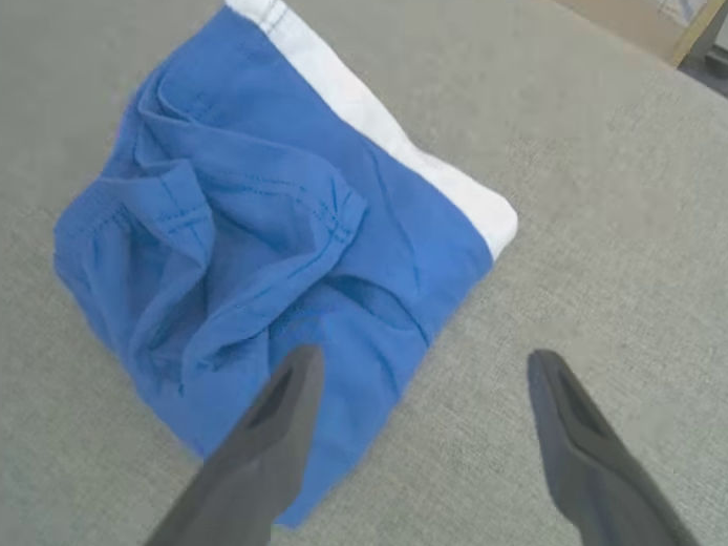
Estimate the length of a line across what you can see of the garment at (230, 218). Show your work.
Actual size ~ 14.5 cm
Endpoints: (122, 122), (408, 378)
Size in pixels = sqrt((408 - 122)**2 + (378 - 122)**2) = 384 px
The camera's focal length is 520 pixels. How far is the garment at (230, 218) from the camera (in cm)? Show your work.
Depth = focal length * actual size / size in pixels = 520 * 14.5 / 384 = 19.6 cm
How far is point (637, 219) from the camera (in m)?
0.270
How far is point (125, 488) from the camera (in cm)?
20.9
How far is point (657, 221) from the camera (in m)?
0.271
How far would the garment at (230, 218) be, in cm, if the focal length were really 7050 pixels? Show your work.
Depth = focal length * actual size / size in pixels = 7050 * 14.5 / 384 = 266.2 cm
